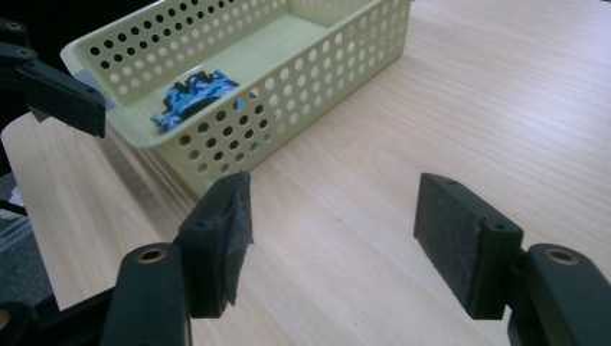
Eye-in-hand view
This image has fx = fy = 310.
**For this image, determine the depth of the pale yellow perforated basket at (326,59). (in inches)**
10.6in.

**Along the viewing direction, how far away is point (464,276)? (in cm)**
7.6cm.

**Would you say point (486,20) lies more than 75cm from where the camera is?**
No.

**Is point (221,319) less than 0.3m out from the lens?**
Yes.

